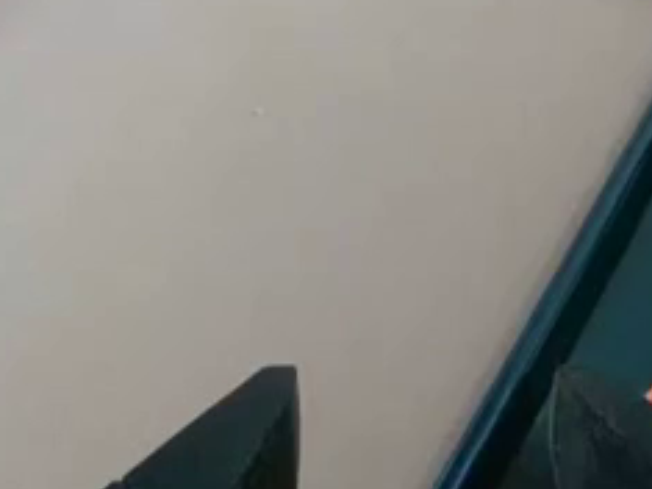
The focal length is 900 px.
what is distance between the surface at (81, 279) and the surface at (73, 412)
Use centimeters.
Somewhere around 5.7 cm.
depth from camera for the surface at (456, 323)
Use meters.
I'd estimate 0.376 m.
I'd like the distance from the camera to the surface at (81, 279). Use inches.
Approximately 15.3 in.
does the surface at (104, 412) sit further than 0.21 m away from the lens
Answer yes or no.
Yes
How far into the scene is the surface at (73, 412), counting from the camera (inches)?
About 14.6 in.
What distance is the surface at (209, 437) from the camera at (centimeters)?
Maybe 8.4 cm.
